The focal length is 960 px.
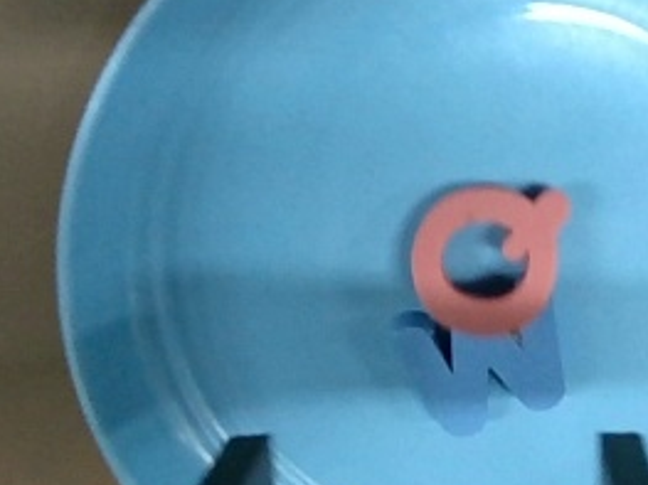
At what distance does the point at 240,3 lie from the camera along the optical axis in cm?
19.4

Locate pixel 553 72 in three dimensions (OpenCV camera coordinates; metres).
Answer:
(0.050, -0.037, 0.202)

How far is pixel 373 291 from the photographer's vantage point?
0.222 metres

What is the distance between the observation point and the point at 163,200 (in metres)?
0.212

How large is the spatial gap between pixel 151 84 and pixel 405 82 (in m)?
0.052

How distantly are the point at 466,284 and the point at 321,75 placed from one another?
0.058m

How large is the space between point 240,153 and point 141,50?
3.2 centimetres

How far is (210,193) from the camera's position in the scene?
0.704 ft

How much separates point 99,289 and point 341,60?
2.74 inches

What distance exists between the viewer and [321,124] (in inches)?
8.26

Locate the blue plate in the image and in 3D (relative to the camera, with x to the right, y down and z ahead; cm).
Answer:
(198,148), at (-2.6, -2.0, 21.0)

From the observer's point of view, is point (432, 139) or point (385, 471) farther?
point (385, 471)

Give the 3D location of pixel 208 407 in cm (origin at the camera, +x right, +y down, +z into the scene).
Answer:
(-2.5, 3.7, 23.1)

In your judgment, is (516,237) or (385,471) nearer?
(516,237)

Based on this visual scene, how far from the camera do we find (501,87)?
0.204 metres

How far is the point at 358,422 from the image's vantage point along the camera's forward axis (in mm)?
233

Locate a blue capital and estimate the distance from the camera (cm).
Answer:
[489, 377], 22.3 cm

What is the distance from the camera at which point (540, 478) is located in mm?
234

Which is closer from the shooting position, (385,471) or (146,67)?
(146,67)
